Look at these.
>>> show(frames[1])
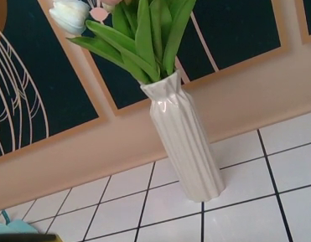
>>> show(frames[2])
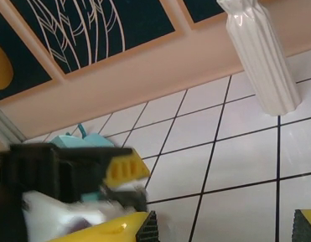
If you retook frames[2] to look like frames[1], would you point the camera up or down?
up
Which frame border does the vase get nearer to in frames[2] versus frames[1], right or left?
right
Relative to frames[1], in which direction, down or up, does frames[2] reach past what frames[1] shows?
down
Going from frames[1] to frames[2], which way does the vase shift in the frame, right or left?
right
